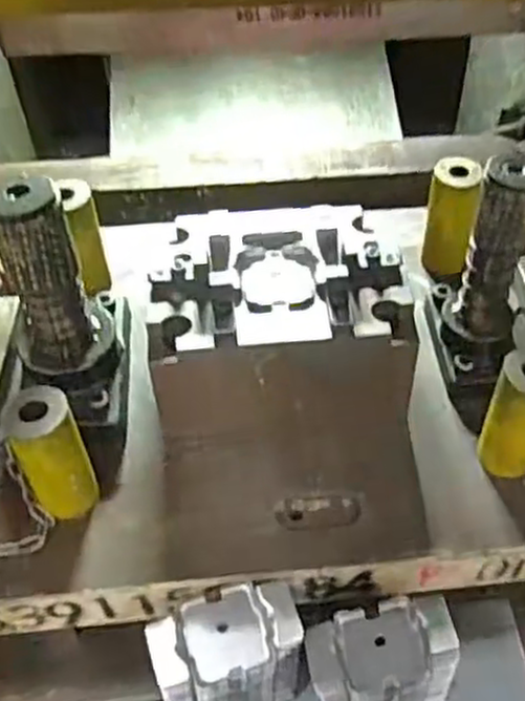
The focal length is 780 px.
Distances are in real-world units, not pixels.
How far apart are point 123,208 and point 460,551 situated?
574mm

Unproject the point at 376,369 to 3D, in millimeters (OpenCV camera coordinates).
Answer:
(82, 14, 545)

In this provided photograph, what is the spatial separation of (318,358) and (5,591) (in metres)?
0.258

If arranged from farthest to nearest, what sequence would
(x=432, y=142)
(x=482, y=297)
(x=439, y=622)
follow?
(x=432, y=142) > (x=482, y=297) > (x=439, y=622)

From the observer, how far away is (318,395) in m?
0.555

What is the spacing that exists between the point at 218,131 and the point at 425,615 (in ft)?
2.945

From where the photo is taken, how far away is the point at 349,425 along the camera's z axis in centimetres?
54.9

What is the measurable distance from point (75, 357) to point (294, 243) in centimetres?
17.9

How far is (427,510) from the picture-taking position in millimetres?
531

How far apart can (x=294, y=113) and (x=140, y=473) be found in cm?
82.4

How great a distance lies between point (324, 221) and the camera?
0.580m

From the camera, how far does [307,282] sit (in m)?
0.551

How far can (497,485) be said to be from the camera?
53.9 centimetres

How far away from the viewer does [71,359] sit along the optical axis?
56.9cm

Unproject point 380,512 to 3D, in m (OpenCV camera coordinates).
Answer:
(0.083, 0.113, 0.530)

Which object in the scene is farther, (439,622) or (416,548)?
(416,548)

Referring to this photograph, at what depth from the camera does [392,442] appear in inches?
21.37

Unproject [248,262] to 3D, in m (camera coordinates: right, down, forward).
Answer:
(-0.008, -0.062, 0.565)

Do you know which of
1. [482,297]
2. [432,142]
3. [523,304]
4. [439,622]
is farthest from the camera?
[432,142]

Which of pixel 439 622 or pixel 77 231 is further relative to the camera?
pixel 77 231

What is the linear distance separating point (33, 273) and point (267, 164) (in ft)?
1.476

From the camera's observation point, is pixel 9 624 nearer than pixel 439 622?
No

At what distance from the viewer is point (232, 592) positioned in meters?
0.494
